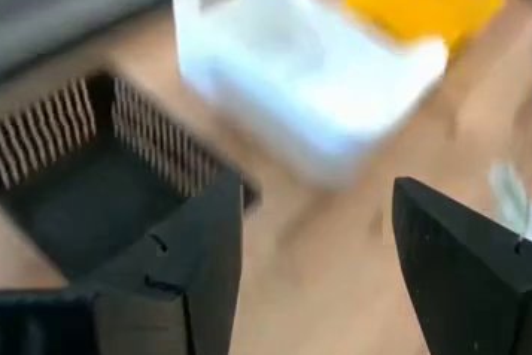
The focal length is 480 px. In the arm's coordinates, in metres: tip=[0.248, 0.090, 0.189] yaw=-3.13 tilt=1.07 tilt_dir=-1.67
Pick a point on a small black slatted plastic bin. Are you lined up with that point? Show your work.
Small black slatted plastic bin: at (85, 161)
Where the gripper would land, going straight down: below the image
Gap right in the image ≈ -0.104 m
Gap up in the image ≈ 0.124 m
Image right, in the arm's axes = (cos(yaw), sin(yaw)) = (cos(-3.13), sin(-3.13)) = (-1.000, -0.012)
Image up, in the arm's axes = (-sin(yaw), cos(yaw)) = (0.012, -1.000)
Move = gap right * image right + gap up * image up = -0.104 * (-1.000, -0.012) + 0.124 * (0.012, -1.000) = (0.105, -0.123) m
Goal = tip + move = (0.248, 0.090) + (0.105, -0.123) = (0.353, -0.033) m
Length of the move = sqrt(0.105^2 + (-0.123)^2) = 0.162 m
Lined up (within 0.02 m)? 0.162 >= 0.02, so no
